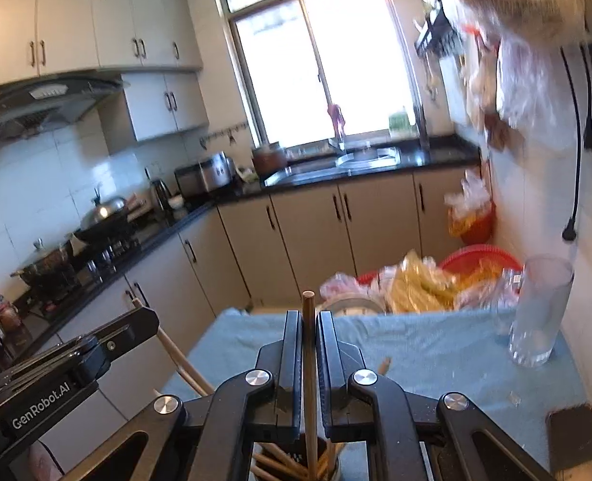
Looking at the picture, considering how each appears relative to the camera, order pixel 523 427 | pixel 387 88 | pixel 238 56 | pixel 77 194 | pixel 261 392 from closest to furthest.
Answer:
pixel 261 392 < pixel 523 427 < pixel 77 194 < pixel 387 88 < pixel 238 56

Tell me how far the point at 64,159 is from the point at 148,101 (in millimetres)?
609

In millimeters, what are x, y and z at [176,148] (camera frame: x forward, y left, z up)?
(2079, 937, 717)

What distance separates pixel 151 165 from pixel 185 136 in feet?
1.43

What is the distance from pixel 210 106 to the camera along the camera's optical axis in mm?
1958

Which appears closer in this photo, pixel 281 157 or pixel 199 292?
pixel 199 292

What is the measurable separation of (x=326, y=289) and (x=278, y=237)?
2.431 ft

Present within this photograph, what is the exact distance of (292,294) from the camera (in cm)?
179.3

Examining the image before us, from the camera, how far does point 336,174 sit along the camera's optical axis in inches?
55.60

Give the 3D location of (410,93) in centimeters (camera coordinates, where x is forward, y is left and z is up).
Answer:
(159.4, -72.0, 93.6)

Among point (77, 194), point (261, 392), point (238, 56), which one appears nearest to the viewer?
point (261, 392)

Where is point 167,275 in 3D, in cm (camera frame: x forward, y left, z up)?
(126.3, 59.7, -15.9)

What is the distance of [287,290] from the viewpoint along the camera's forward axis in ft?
5.89

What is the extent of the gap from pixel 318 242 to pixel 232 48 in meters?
1.53

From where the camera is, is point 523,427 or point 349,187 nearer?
point 523,427

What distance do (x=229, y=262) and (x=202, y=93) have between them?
1.28m

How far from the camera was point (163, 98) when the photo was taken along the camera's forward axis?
5.141 feet

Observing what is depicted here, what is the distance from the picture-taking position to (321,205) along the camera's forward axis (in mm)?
1466

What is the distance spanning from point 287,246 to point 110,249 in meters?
0.95

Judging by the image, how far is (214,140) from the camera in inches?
81.47

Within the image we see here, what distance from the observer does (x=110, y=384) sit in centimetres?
86.7

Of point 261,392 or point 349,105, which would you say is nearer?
point 261,392

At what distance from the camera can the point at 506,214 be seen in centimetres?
86.2
